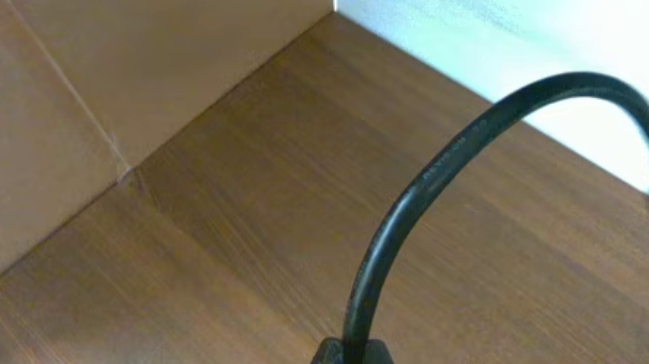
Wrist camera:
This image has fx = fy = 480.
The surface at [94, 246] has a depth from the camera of 592 mm.
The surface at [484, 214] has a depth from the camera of 591 mm.
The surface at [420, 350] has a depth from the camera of 508 mm.
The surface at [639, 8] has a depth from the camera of 460 mm.
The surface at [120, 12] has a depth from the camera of 508 mm.
